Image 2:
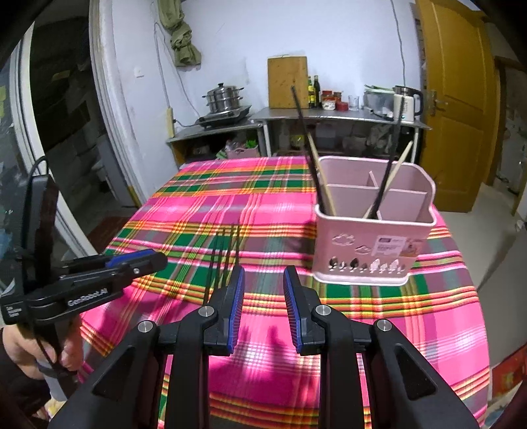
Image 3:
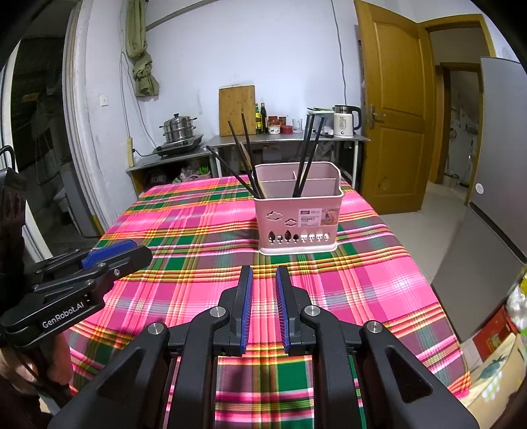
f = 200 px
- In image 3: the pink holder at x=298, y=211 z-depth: 324 mm
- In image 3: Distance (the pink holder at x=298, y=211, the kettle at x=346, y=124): 1220 mm
